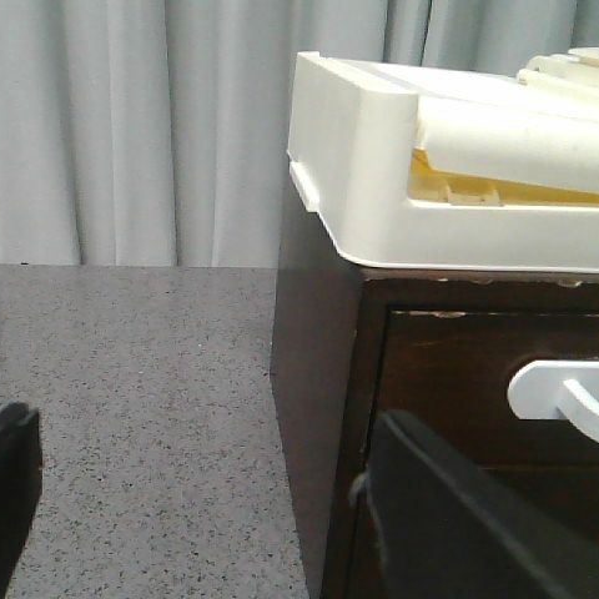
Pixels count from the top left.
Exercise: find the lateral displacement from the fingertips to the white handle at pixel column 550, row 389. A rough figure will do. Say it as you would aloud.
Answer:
right: fifteen centimetres
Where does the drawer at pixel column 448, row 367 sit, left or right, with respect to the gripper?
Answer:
right
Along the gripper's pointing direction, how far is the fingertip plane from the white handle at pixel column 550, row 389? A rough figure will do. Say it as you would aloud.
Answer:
thirteen centimetres
